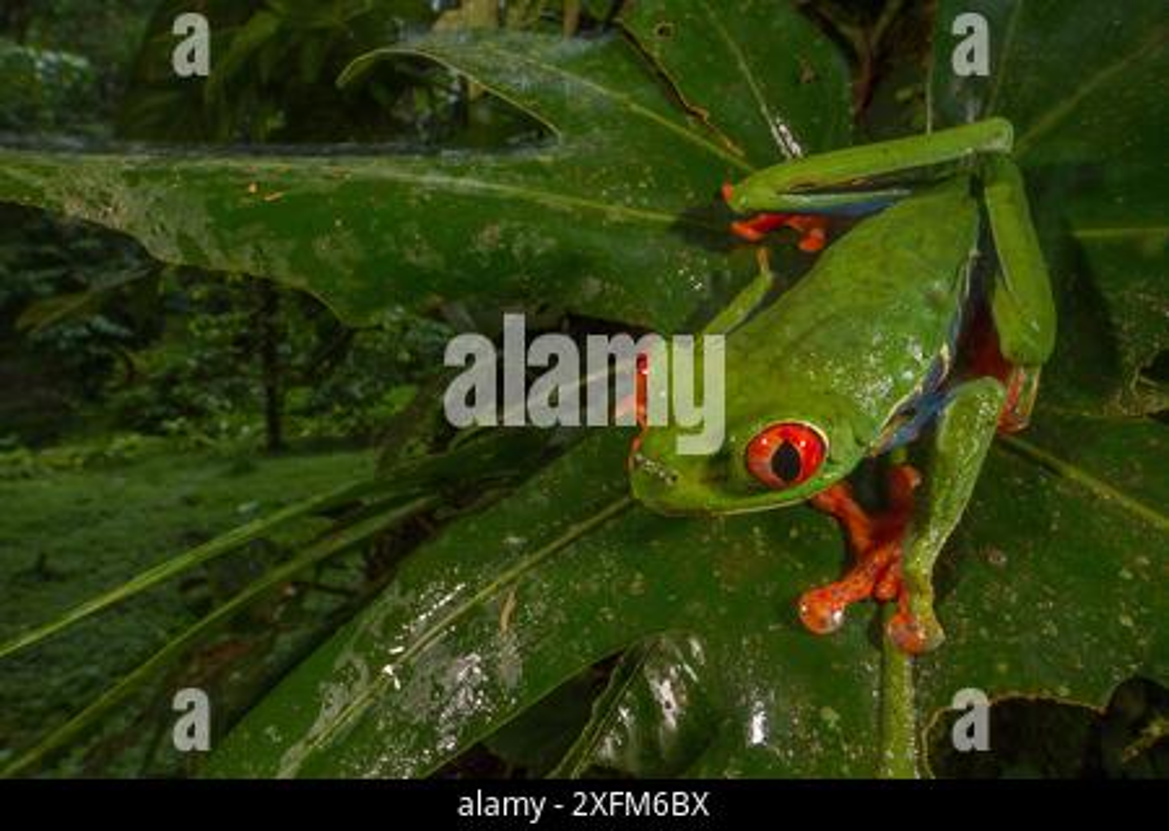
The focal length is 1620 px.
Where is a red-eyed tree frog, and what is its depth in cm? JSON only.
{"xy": [874, 359], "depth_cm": 15.4}
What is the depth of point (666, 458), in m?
0.151
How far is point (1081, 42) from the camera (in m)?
0.169
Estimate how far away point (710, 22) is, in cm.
18.2
